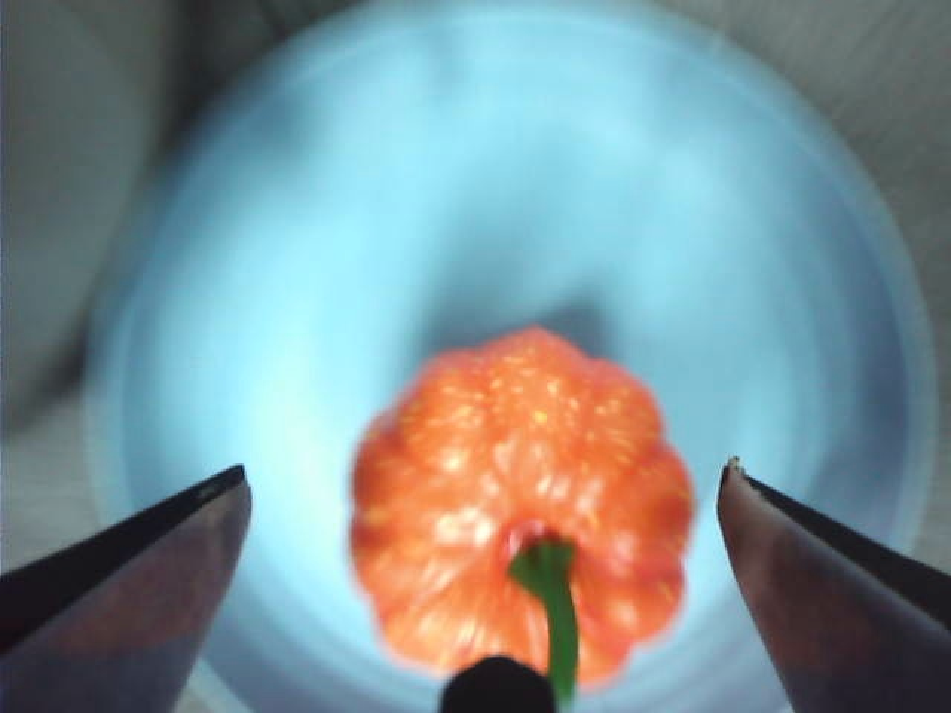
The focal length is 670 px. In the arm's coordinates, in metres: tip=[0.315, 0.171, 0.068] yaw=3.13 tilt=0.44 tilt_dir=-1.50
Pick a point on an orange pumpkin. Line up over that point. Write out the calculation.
Orange pumpkin: at (523, 441)
Spot straight below the gripper: (487, 483)
Offset right in the picture ≈ 0.008 m
Offset up in the picture ≈ 0.009 m
Picture right, in the arm's axes = (cos(yaw), sin(yaw)) = (cos(3.13), sin(3.13)) = (-1.000, 0.012)
Picture up, in the arm's axes = (-sin(yaw), cos(yaw)) = (-0.012, -1.000)
Move = offset right · picture right + offset up · picture up = 0.008 · (-1.000, 0.012) + 0.009 · (-0.012, -1.000) = (-0.008, -0.009) m
Target = tip + move = (0.315, 0.171) + (-0.008, -0.009) = (0.307, 0.162) m
Distance to move = √((-0.008)² + (-0.009)²) = 0.012 m
Lined up before the move (within 0.02 m)? 0.012 < 0.02, so yes
